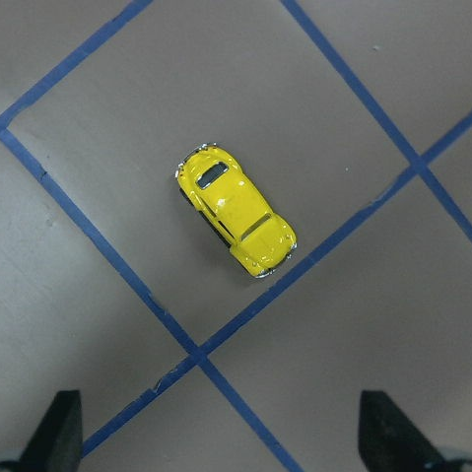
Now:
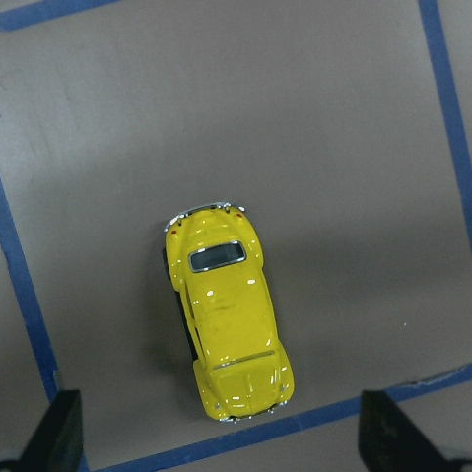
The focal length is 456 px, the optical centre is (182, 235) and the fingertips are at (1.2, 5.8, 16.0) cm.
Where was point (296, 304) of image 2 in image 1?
[274, 187]
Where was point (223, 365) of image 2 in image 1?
[245, 235]
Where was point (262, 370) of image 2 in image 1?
[269, 230]
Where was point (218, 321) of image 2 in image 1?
[229, 208]
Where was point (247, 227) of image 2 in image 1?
[222, 152]
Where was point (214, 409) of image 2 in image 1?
[254, 268]
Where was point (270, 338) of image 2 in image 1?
[266, 210]
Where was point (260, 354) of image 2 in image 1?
[262, 219]
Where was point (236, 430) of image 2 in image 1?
[275, 281]
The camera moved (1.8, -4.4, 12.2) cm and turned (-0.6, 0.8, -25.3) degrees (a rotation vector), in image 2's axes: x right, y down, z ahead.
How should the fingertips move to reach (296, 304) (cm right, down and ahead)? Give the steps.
Same point in image 1: (274, 187)
Lens distortion: small
Corrected for the turn = (274, 187) rotated by (0.6, -0.8, 25.3) degrees = (280, 225)
Disparity in y = 225 − 304 = -79 px
Pixels from centre = 225 − 235 = -10 px
Depth = (focal length × move down − pixels from centre × move ahead) / disparity = (456 × (-4.4) − (-10) × 12.2) / (-79) = (-2006.4 − (-122)) / (-79) = -1884.4 / (-79) = 23.9 cm
Right of the camera = (x − centre x) × depth / focal length = (296 − 182) × 23.9 / 456 = 6.0 cm
Down from the camera = (y − centre y) × depth / focal length = (304 − 235) × 23.9 / 456 = 3.6 cm
From the fingertips = (right, down, depth) − fingertips = (6.0, 3.6, 23.9) − (1.2, 5.8, 16.0) = (4.8, -2.2, 7.9) cm
Between the fingers? no
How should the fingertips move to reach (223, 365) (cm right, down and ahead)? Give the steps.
Same point in image 1: (245, 235)
Lens distortion: small
Corrected for the turn = (245, 235) rotated by (0.6, -0.8, 25.3) degrees = (234, 256)
Disparity in y = 256 − 365 = -109 px
Pixels from centre = 256 − 235 = 21 px
Depth = (focal length × move down − pixels from centre × move ahead) / disparity = (456 × (-4.4) − 21 × 12.2) / (-109) = (-2006.4 − 256.2) / (-109) = -2262.6 / (-109) = 20.8 cm
Right of the camera = (x − centre x) × depth / focal length = (223 − 182) × 20.8 / 456 = 1.9 cm
Down from the camera = (y − centre y) × depth / focal length = (365 − 235) × 20.8 / 456 = 5.9 cm
From the fingertips = (right, down, depth) − fingertips = (1.9, 5.9, 20.8) − (1.2, 5.8, 16.0) = (0.7, 0.1, 4.8) cm
Between the fingers? no
